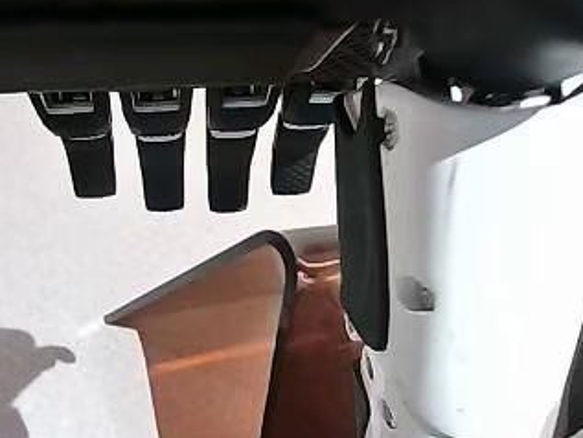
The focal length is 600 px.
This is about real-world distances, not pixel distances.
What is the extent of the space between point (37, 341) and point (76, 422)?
9.0 cm

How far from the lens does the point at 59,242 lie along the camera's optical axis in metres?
0.626

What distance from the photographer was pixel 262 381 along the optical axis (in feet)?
2.256

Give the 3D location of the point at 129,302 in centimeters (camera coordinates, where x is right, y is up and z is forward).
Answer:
(-16.4, -8.5, 58.0)

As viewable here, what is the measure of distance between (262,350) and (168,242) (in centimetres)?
17.2

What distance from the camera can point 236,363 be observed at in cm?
67.9

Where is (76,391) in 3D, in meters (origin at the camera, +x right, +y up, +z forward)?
(-0.216, -0.174, 0.566)

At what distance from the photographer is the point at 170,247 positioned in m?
0.697

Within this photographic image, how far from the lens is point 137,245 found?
0.676 m

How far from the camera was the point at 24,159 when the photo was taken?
2.119ft

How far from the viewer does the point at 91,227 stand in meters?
0.655

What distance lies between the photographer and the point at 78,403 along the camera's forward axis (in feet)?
1.844

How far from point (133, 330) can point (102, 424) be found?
0.348ft

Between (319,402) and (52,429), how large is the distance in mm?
294

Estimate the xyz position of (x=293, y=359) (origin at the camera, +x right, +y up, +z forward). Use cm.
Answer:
(0.0, -8.9, 37.7)

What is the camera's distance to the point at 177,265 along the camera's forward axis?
0.691m
